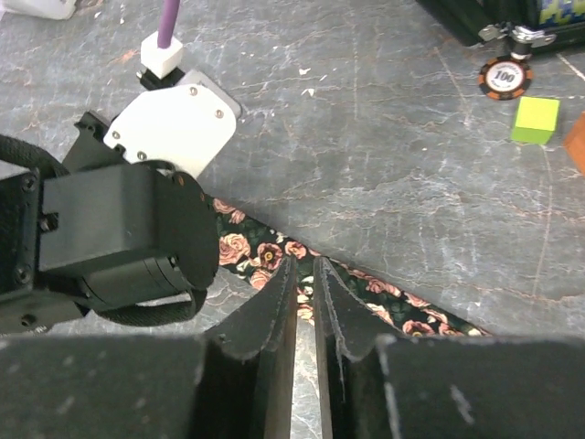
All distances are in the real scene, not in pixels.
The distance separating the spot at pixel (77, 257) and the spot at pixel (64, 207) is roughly 0.022 meters.
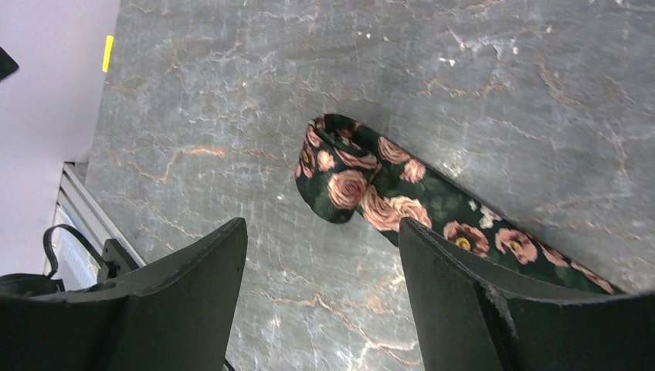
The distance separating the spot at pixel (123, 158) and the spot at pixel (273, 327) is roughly 0.305 meters.
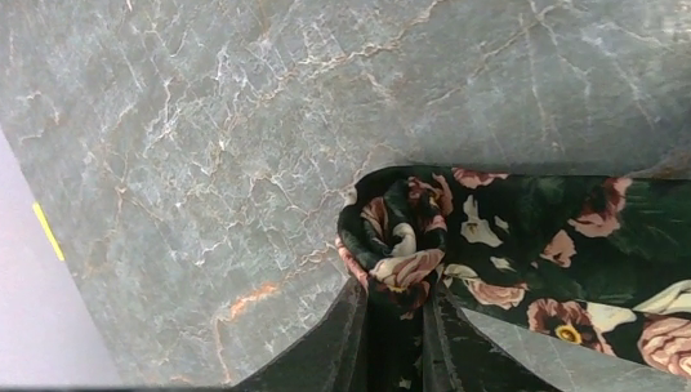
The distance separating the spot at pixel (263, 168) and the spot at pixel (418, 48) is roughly 0.091 meters.
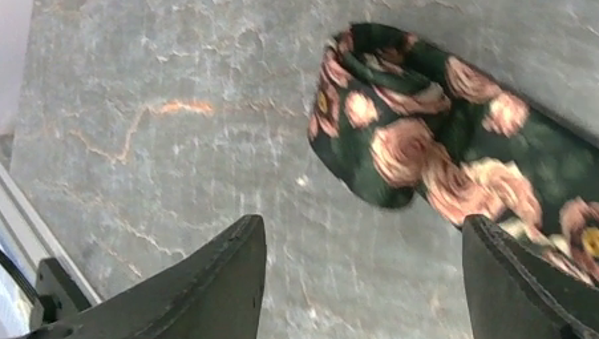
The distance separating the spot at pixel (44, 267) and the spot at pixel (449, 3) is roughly 0.387 meters.
